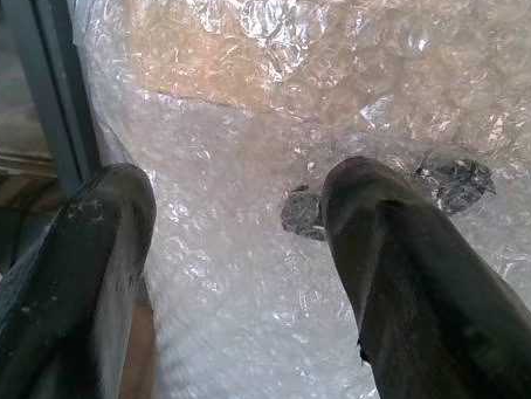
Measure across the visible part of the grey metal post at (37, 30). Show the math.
Real size ≈ 9.2 cm
Edges: (12, 38), (70, 21)
Apparent size = √((70 - 12)² + (38 - 21)²) = 60 px
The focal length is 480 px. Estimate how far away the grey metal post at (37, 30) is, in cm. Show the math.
Depth = focal length · real size / apparent size = 480 · 9.2 / 60 = 73.6 cm
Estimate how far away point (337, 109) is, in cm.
11.2
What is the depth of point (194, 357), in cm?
19.9
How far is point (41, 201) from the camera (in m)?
0.972
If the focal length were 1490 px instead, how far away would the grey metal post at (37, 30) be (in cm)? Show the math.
Depth = focal length · real size / apparent size = 1490 · 9.2 / 60 = 228.5 cm
